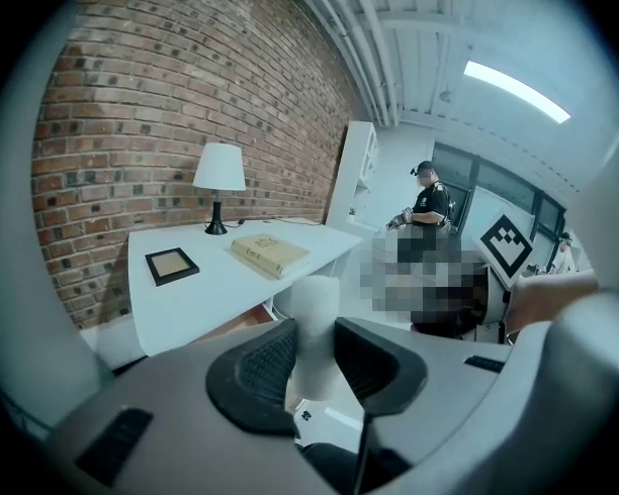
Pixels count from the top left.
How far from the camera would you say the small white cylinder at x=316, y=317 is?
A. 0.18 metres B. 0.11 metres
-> B
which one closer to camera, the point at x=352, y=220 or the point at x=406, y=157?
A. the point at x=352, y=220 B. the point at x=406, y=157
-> A
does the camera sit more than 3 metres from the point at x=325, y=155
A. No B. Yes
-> A
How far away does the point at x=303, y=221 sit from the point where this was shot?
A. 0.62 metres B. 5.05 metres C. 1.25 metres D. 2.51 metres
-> C
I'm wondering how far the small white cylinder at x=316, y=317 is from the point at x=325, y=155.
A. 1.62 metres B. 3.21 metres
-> A
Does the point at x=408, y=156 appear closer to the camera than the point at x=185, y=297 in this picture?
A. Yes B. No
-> B
